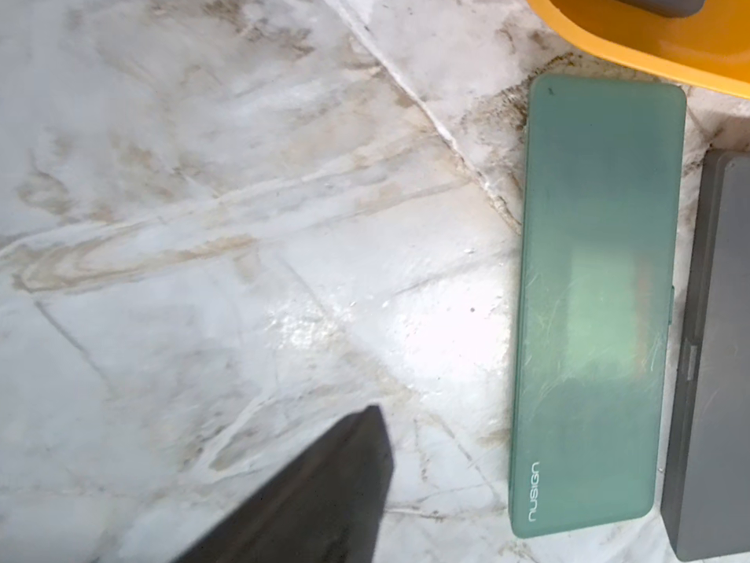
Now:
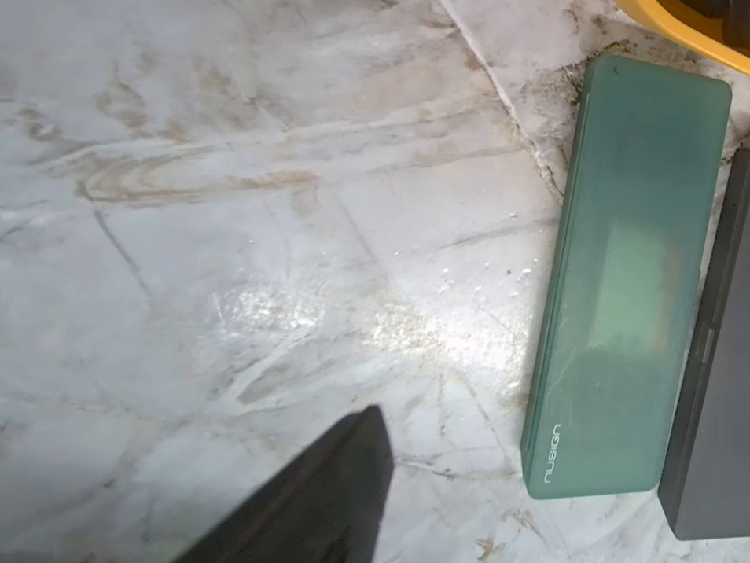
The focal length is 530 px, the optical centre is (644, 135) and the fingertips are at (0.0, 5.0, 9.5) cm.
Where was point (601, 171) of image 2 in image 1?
[551, 198]
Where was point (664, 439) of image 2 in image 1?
[656, 460]
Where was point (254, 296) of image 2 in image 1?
[210, 365]
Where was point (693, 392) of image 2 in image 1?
[682, 411]
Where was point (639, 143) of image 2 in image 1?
[591, 163]
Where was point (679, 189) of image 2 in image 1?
[642, 205]
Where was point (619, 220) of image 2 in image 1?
[580, 245]
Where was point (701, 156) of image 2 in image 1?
[661, 168]
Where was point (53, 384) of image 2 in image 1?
[24, 474]
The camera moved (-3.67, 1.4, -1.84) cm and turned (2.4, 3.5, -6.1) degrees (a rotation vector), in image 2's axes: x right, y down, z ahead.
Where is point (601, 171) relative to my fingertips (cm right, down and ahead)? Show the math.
Match in image 1: (551, 198)
Lens distortion: small
Corrected for the turn = (551, 198) rotated by (-2.4, -3.5, 6.1) degrees = (509, 209)
Parallax in x = 509 - 601 = -92 px
Pixels from centre = 509 - 644 = -135 px
Depth = (focal length * move right - pixels from centre * move ahead) / parallax = (530 * (-3.67) - (-135) * (-1.84)) / (-92) = (-1945.1 - 248.4) / (-92) = -2193.5 / (-92) = 23.8 cm
Right of the camera = (x - centre x) * depth / focal length = (601 - 644) * 23.8 / 530 = -1.9 cm
Down from the camera = (y - centre y) * depth / focal length = (171 - 135) * 23.8 / 530 = 1.6 cm
From the fingertips = (right, down, depth) - fingertips = (-1.9, 1.6, 23.8) - (0.0, 5.0, 9.5) = (-1.9, -3.4, 14.3) cm
If I closed now, would that point be between the fingertips? no
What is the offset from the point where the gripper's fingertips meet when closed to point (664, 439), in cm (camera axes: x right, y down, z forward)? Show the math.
Match in image 1: (656, 460)
Lens distortion: small
Corrected for the turn = (656, 460) rotated by (-2.4, -3.5, 6.1) degrees = (587, 490)
Parallax in x = 587 - 664 = -77 px
Pixels from centre = 587 - 644 = -57 px
Depth = (focal length * move right - pixels from centre * move ahead) / parallax = (530 * (-3.67) - (-57) * (-1.84)) / (-77) = (-1945.1 - 104.88) / (-77) = -2049.98 / (-77) = 26.6 cm
Right of the camera ≈ 1.0 cm
Down from the camera ≈ 14.2 cm
From the fingertips = (right, down, depth) - fingertips = (1.0, 14.2, 26.6) - (0.0, 5.0, 9.5) = (1.0, 9.2, 17.1) cm
If I closed now, would that point be between the fingertips? no
